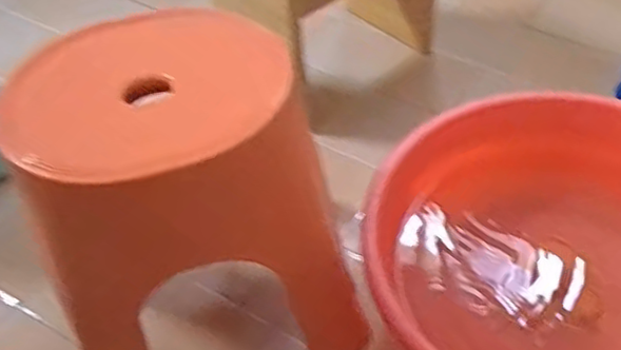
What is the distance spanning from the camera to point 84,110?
2.099 ft

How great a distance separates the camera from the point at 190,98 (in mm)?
650

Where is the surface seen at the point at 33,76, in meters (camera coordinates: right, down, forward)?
(-0.253, -0.088, 0.667)

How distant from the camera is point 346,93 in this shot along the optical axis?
43.69 inches

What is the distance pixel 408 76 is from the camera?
118.2cm

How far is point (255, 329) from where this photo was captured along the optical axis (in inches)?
32.27

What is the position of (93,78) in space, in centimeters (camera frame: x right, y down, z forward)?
(-19.8, -8.7, 66.3)

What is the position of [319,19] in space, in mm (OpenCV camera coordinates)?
(21, -265, 1217)

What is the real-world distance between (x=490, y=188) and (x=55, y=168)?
1.750 ft

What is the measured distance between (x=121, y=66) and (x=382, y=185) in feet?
0.987

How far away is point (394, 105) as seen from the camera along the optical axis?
1.158 m

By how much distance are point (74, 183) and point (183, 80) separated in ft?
0.498

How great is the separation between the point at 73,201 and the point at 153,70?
160 millimetres

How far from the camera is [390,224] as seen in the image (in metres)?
0.822

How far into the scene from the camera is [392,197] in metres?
0.823

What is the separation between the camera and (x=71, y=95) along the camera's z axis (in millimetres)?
648
